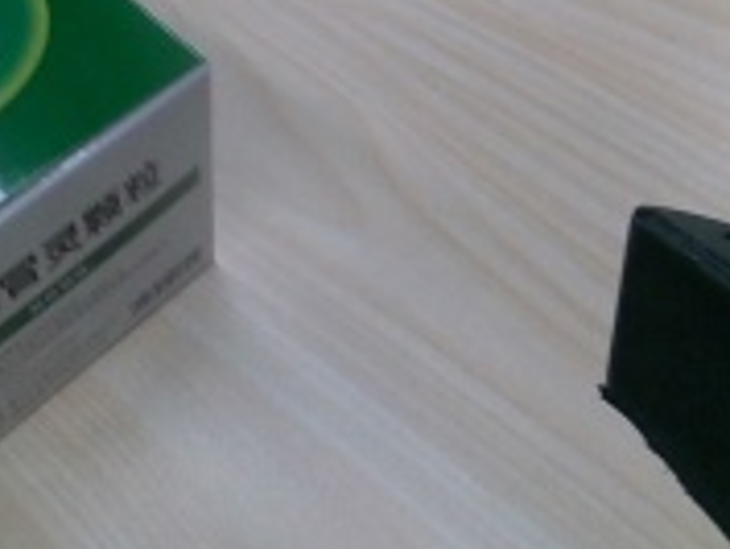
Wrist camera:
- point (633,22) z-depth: 11 inches
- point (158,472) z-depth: 8 inches
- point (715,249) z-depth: 4 inches
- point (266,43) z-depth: 10 inches
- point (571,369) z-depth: 9 inches
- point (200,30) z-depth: 10 inches
